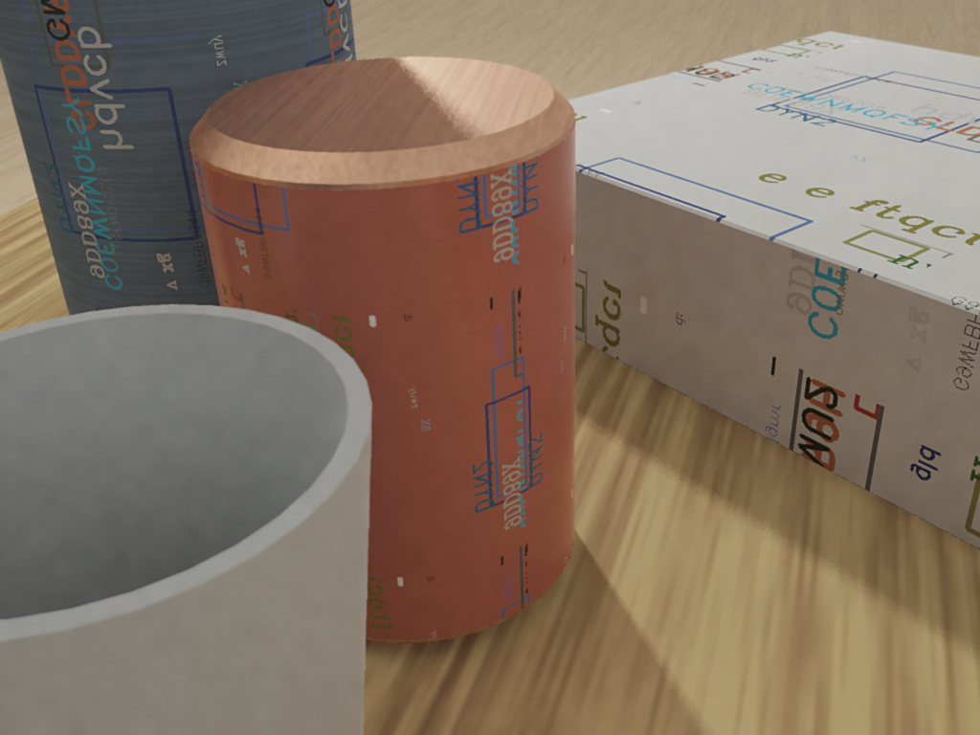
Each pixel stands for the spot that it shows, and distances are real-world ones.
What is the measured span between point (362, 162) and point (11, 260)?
0.303 metres

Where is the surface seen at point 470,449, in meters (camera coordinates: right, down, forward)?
(-0.004, 0.016, 0.199)

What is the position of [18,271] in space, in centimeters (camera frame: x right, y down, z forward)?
(-18.6, -3.8, 41.0)

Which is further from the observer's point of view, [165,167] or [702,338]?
[702,338]

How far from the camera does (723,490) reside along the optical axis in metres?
0.268

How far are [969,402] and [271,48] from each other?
0.178 m

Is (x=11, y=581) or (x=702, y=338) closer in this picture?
(x=11, y=581)

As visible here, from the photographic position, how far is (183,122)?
236mm

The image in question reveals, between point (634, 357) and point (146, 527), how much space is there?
0.183 meters

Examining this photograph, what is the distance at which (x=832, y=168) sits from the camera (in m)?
0.305

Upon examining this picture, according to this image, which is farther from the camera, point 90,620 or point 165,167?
point 165,167

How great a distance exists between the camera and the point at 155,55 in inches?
8.97

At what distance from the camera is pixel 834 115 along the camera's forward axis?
0.351 metres

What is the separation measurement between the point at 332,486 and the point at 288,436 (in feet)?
0.143

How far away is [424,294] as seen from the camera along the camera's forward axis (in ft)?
0.591

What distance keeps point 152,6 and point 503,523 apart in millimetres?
133

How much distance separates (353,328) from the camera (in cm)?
18.3

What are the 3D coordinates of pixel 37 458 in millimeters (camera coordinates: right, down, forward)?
(-71, 14, 162)

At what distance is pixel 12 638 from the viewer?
0.099 m

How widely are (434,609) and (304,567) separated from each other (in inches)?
4.04

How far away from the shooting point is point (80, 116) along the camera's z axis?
0.236 m

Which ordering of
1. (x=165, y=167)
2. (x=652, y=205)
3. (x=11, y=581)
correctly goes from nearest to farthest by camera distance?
(x=11, y=581)
(x=165, y=167)
(x=652, y=205)

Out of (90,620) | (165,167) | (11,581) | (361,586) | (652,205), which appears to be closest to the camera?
(90,620)
